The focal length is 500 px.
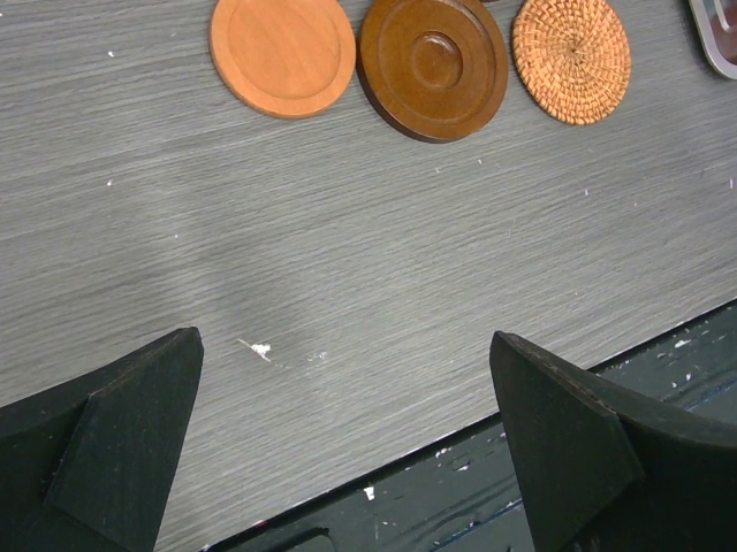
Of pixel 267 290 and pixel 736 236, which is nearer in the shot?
pixel 267 290

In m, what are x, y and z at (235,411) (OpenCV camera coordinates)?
(-0.079, 0.081, 0.293)

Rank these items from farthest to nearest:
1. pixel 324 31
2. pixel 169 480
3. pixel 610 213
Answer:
pixel 610 213, pixel 324 31, pixel 169 480

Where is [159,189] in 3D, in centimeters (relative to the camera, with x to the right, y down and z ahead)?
(-12.0, -5.0, 28.1)

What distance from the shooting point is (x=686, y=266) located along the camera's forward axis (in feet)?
1.382

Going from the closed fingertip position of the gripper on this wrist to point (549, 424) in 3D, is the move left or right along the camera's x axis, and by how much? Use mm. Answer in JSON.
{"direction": "right", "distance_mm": 46}

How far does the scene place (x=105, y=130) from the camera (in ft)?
0.891

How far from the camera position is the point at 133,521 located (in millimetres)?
101

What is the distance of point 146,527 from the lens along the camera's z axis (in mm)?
108

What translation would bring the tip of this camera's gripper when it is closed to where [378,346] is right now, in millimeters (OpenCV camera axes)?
(14, 28, 176)

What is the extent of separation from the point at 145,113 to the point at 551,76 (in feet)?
0.927

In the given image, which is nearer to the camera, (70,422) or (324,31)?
(70,422)

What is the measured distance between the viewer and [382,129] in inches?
12.93

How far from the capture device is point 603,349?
0.390 m

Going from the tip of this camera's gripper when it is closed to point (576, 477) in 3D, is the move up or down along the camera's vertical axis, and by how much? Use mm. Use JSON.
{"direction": "down", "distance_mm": 19}

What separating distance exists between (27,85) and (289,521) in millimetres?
291

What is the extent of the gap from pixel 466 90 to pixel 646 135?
17.2 centimetres

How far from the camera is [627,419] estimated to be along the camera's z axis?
8.0cm

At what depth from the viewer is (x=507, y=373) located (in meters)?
0.134

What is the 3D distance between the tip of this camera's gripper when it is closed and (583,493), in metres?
0.078

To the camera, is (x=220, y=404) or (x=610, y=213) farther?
(x=610, y=213)

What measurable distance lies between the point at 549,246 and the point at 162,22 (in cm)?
29.7

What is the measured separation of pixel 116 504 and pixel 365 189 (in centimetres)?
25.5

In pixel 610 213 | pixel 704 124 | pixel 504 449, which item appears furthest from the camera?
pixel 704 124

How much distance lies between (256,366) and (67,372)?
0.334ft

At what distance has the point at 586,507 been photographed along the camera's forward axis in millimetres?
90

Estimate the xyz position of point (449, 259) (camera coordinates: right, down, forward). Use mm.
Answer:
(55, -11, 344)
